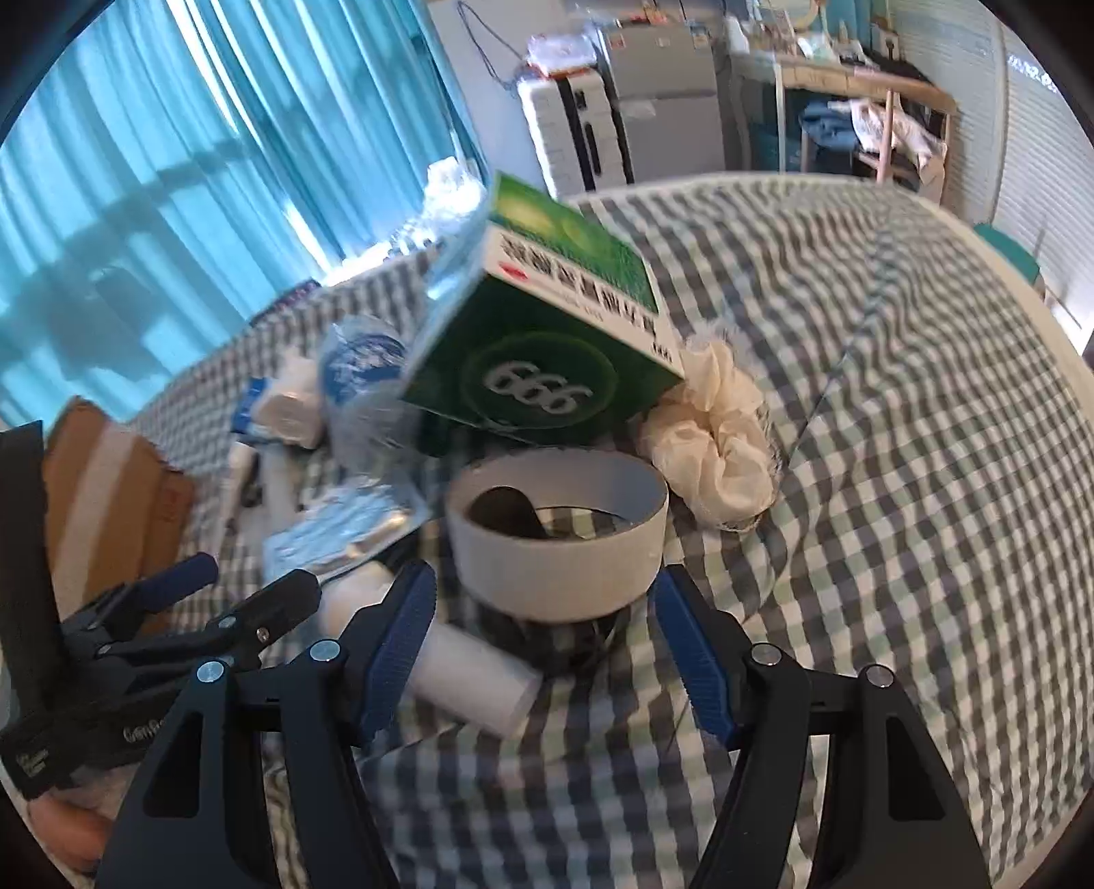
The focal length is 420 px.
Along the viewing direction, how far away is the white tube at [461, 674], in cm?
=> Roughly 13.8 cm.
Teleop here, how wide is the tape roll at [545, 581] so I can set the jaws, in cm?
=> About 7.2 cm, judging by the image.
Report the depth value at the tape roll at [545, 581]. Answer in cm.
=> That's 12.3 cm.
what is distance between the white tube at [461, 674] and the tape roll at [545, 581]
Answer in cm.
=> About 5.5 cm apart.
